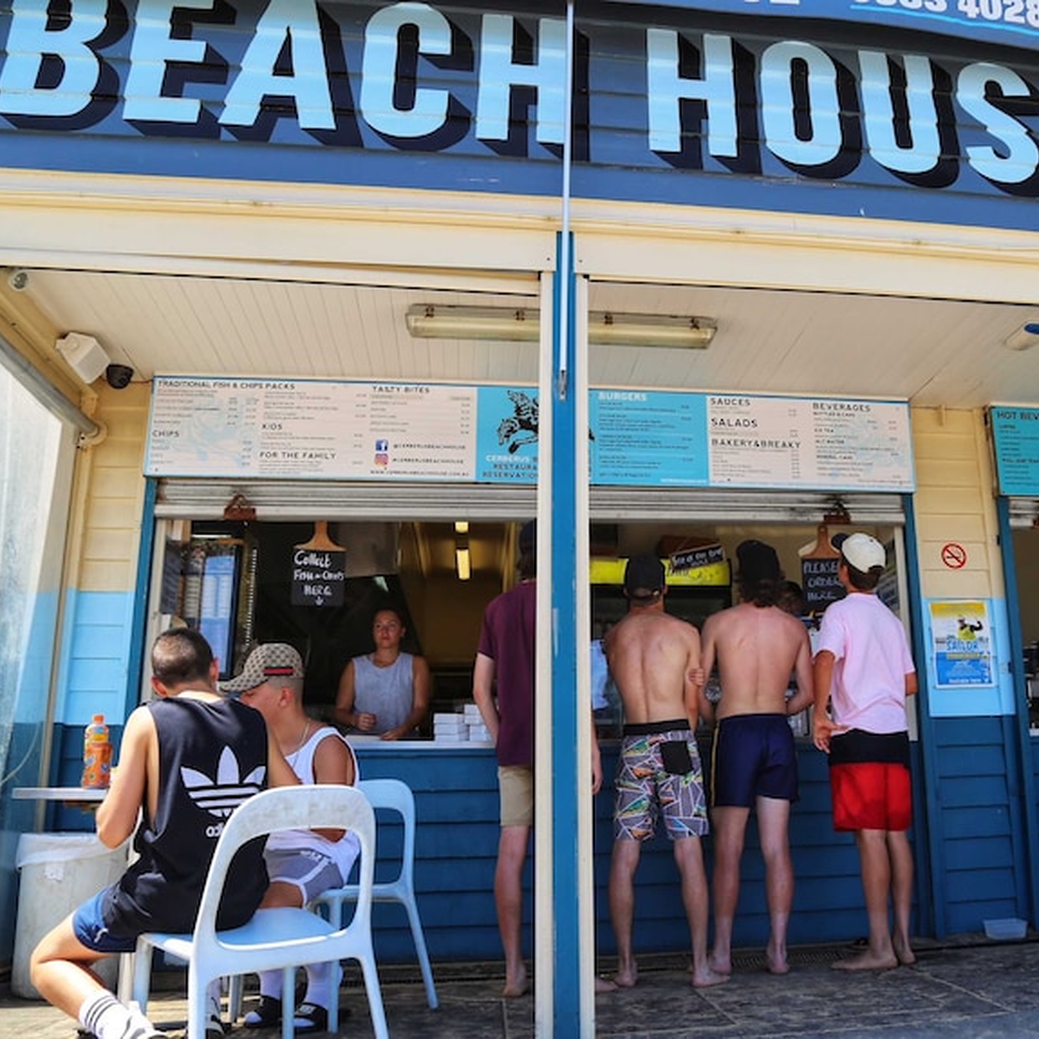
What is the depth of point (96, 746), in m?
4.160
